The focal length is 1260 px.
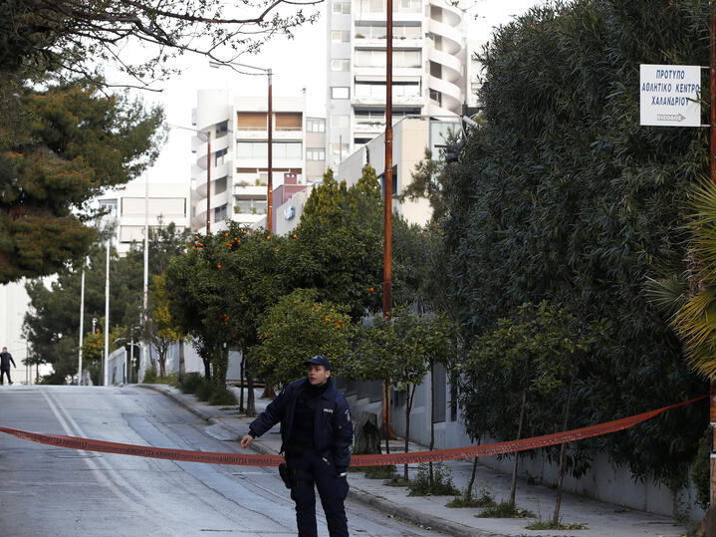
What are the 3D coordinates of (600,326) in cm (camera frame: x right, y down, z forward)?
(287, 68, 1495)

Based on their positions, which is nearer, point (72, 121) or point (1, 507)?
point (1, 507)

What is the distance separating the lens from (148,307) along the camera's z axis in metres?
65.0

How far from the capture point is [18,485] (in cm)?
1863

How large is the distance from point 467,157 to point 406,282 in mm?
8317

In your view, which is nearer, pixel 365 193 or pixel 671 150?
pixel 671 150

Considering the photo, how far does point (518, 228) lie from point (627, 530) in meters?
5.65

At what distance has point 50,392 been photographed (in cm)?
4410

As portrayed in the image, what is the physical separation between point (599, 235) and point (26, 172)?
2309 cm

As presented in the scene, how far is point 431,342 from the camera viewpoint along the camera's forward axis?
60.7 ft

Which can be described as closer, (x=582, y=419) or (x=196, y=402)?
(x=582, y=419)

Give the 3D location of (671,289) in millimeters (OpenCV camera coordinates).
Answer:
(3343, 223, 13521)

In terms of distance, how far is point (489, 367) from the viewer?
1602 centimetres

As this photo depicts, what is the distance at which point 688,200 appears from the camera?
1344 cm

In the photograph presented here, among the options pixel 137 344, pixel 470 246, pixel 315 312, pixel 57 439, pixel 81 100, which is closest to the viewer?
pixel 57 439

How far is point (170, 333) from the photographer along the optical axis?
163 feet

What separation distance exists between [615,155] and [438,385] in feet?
36.2

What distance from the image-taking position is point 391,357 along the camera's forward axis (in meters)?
18.6

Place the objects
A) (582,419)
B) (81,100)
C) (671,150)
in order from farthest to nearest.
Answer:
(81,100)
(582,419)
(671,150)

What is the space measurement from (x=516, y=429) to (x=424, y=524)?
410 cm

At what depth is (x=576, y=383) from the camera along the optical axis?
16774 millimetres

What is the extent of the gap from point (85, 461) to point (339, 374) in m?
4.86

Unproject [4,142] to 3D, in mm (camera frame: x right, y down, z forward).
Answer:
(-4597, -1632, 16187)
